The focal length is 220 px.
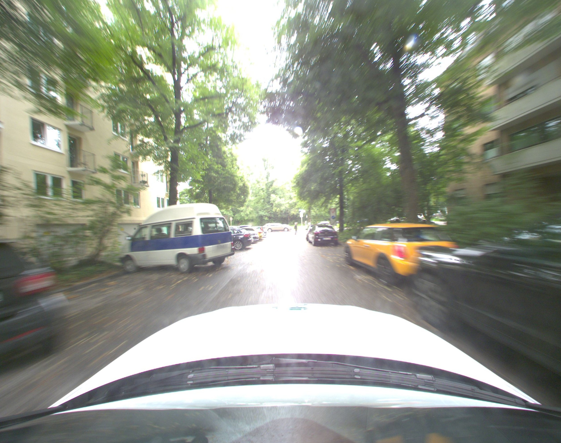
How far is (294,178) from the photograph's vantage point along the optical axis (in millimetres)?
19833

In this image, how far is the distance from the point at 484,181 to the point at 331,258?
1402 cm

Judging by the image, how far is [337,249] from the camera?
39.2ft

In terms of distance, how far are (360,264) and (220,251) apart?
4727mm

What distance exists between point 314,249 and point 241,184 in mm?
11149

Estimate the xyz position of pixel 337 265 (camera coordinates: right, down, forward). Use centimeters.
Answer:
(196, 148, 738)

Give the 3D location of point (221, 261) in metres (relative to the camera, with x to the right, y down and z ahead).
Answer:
(-2.31, 1.57, 8.68)

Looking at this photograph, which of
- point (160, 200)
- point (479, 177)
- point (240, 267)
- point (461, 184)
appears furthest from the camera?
point (160, 200)

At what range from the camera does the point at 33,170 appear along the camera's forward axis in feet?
38.8

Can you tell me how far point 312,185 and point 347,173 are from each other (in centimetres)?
385

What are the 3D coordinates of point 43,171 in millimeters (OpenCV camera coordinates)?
(-12928, -2710, 12328)

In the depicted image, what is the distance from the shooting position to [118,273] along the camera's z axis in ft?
27.1

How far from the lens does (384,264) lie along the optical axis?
520cm

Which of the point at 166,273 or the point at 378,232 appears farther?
the point at 166,273

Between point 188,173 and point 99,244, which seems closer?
point 99,244

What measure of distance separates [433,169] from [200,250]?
637 inches

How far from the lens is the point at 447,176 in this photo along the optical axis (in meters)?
15.6

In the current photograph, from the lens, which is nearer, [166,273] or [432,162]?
[166,273]

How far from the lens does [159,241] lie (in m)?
7.80

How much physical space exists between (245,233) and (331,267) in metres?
7.76

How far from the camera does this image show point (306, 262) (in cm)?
815

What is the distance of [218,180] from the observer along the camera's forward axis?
2040 cm

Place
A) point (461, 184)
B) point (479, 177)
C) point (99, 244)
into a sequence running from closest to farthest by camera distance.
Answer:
point (99, 244), point (479, 177), point (461, 184)
